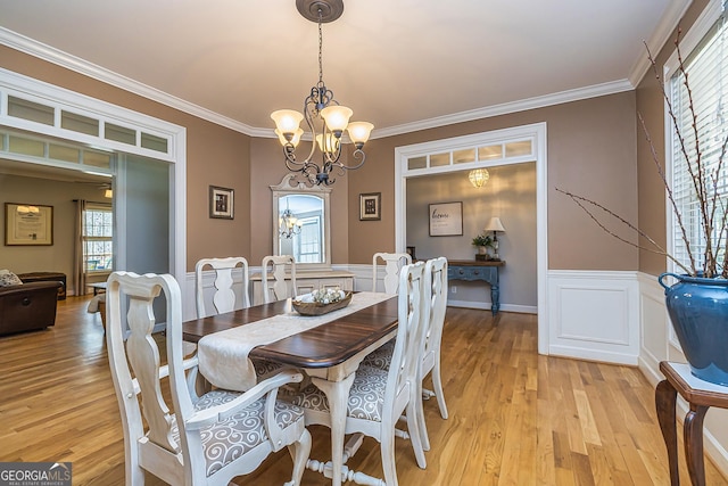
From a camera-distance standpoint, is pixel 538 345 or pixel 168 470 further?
pixel 538 345

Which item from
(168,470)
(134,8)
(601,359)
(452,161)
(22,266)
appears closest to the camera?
(168,470)

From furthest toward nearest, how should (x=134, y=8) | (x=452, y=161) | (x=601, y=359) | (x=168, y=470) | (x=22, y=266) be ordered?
(x=22, y=266), (x=452, y=161), (x=601, y=359), (x=134, y=8), (x=168, y=470)

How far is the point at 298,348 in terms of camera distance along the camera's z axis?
1.35m

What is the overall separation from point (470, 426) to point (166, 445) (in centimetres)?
169

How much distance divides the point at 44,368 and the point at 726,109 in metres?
5.32

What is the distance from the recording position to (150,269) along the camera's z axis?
4.44m

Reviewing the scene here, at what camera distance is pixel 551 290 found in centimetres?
336

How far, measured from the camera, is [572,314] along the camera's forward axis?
3.28m

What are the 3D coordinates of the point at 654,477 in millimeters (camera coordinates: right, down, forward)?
(1405, 1133, 1580)

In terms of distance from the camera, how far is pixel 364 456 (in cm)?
174

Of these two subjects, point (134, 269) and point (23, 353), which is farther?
point (134, 269)

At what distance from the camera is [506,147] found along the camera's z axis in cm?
358

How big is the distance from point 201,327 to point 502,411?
6.48 feet

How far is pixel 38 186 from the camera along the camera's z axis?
23.3ft

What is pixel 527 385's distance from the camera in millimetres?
2631

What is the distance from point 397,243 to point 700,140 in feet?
9.24

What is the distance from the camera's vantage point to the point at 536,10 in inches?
82.7

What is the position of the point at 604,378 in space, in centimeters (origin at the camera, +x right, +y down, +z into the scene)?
(204, 115, 277)

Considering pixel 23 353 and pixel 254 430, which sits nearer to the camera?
pixel 254 430

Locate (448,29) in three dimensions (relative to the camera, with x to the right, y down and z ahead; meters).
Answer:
(0.59, -1.48, 2.27)

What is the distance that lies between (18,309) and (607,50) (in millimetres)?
6872

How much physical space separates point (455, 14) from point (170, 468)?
2751 mm
